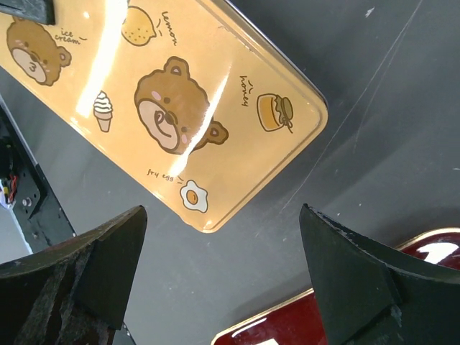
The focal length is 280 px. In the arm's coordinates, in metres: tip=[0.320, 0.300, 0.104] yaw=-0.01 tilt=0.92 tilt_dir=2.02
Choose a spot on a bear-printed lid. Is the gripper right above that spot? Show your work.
Bear-printed lid: pixel (172, 100)
Where the gripper would land: (246, 204)
Error right in the image ≈ -0.034 m
Error up in the image ≈ 0.061 m
Image right, in the arm's axes = (cos(yaw), sin(yaw)) = (cos(-0.01), sin(-0.01)) = (1.000, -0.010)
Image up, in the arm's axes = (-sin(yaw), cos(yaw)) = (0.010, 1.000)
Move = error right × image right + error up × image up = -0.034 × (1.000, -0.010) + 0.061 × (0.010, 1.000) = (-0.033, 0.061) m
New position = tip + move = (0.320, 0.300) + (-0.033, 0.061) = (0.287, 0.361) m
Distance to move = √((-0.033)² + 0.061²) = 0.069 m
Lined up (within 0.02 m)? 0.069 ≥ 0.02, so no
